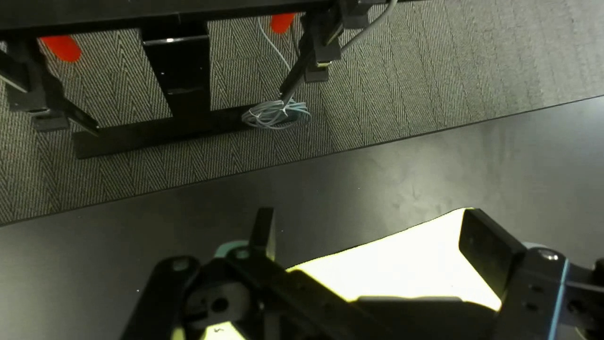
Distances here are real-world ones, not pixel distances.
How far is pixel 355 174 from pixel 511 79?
1121 millimetres

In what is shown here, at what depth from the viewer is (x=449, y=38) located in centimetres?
116.9

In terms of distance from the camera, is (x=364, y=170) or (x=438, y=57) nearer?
(x=364, y=170)

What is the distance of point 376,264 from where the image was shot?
1.269ft

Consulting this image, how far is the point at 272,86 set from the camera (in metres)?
1.00

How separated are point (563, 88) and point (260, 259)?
155.2cm

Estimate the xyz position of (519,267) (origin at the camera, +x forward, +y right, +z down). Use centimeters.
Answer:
(10.2, 6.4, 2.8)

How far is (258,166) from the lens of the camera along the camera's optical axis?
100.1cm

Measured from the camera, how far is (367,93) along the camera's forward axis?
1.07 metres

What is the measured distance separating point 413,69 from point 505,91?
1.182 ft

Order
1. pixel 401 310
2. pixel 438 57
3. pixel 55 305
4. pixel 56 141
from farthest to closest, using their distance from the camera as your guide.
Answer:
1. pixel 438 57
2. pixel 56 141
3. pixel 55 305
4. pixel 401 310

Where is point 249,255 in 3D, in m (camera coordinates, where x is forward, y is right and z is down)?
(0.115, -0.018, 0.028)

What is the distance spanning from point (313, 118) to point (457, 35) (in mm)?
603

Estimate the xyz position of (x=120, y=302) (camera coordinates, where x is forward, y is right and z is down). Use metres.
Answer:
(0.320, -0.169, 0.121)

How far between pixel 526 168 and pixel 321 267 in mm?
296

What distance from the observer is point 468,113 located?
3.795 ft

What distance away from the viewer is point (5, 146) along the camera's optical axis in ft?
2.91

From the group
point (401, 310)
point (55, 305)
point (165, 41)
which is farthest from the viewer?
point (165, 41)

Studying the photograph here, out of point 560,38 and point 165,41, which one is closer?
point 165,41

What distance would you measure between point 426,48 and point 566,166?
2.599 ft

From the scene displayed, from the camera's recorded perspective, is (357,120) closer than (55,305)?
No

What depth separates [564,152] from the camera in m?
0.46

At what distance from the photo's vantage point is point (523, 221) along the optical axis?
44.0 centimetres
